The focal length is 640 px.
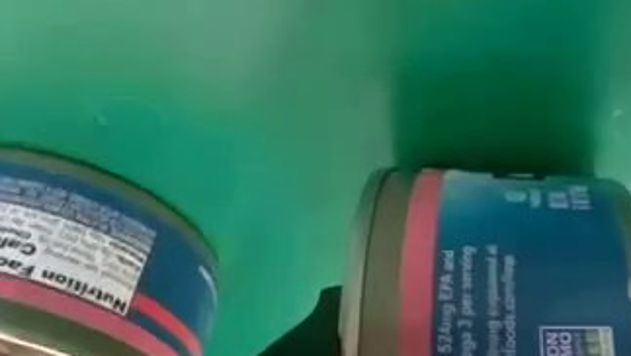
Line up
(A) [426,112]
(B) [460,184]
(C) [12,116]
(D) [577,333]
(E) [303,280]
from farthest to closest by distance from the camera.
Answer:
1. (E) [303,280]
2. (C) [12,116]
3. (A) [426,112]
4. (B) [460,184]
5. (D) [577,333]

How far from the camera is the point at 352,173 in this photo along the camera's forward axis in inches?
5.39

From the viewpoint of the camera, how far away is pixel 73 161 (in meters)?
0.151

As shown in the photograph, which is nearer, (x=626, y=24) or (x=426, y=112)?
(x=626, y=24)

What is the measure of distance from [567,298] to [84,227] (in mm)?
105

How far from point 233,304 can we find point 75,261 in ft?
0.199

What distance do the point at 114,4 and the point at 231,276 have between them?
86mm

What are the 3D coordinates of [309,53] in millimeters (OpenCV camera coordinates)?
(0, -22, 115)

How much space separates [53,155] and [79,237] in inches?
0.81

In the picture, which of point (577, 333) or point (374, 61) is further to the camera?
point (374, 61)

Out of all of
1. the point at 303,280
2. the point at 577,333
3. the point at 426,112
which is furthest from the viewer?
the point at 303,280

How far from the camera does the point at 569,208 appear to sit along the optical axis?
91 millimetres

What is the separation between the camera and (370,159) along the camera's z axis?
13.2 centimetres

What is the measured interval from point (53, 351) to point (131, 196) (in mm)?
37

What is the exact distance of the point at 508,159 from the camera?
0.124 meters

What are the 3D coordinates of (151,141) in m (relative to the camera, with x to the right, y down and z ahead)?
(-0.033, -0.007, 0.141)

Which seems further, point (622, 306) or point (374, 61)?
point (374, 61)

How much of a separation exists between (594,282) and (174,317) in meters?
0.100

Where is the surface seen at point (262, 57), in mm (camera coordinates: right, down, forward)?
(-9, -21, 118)

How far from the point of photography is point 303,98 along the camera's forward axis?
0.123m

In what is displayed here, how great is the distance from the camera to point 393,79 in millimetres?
115

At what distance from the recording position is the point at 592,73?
0.105 m

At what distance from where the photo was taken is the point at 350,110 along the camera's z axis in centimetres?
12.3
